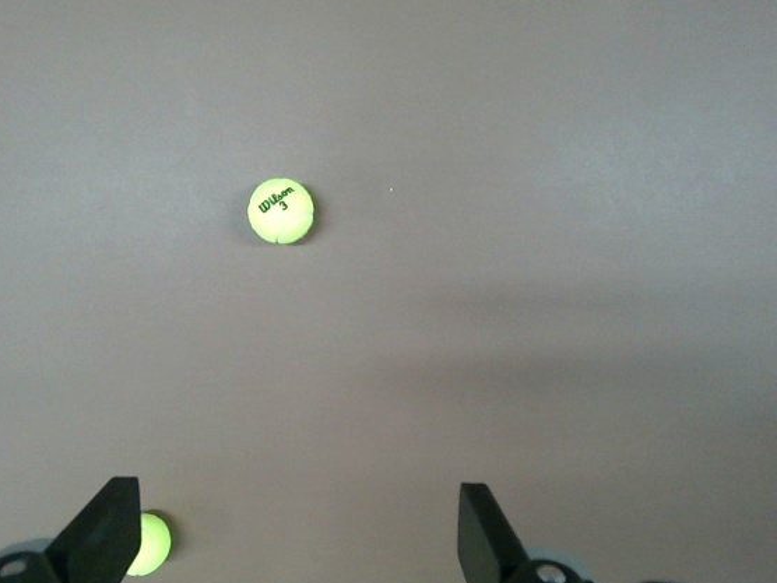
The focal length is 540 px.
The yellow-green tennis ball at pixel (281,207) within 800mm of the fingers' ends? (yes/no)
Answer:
yes
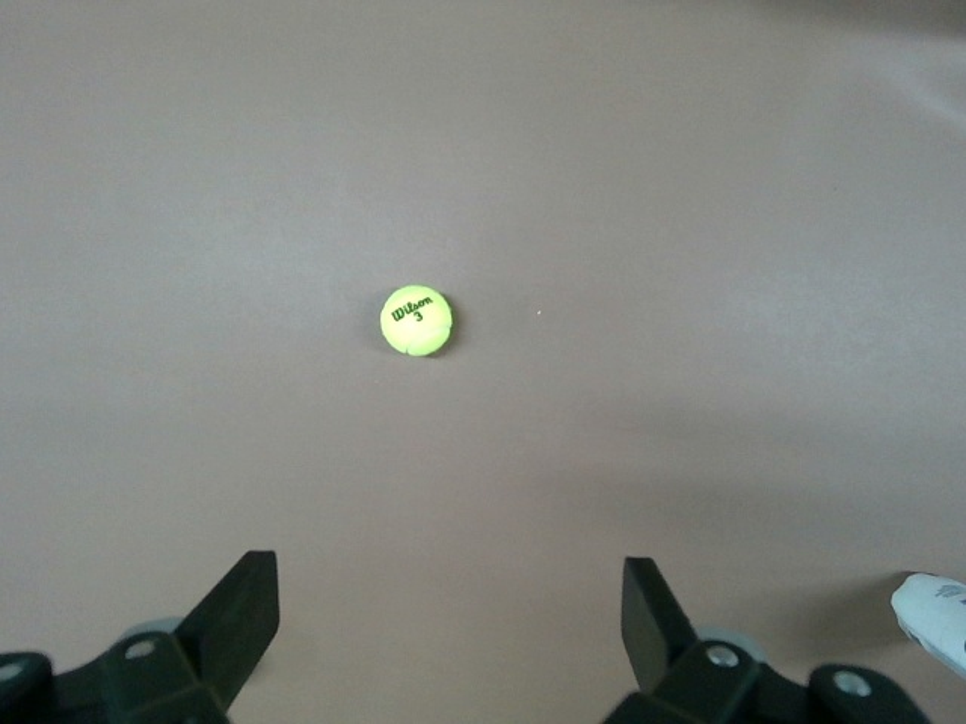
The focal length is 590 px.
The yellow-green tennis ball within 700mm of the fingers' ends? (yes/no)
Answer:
yes
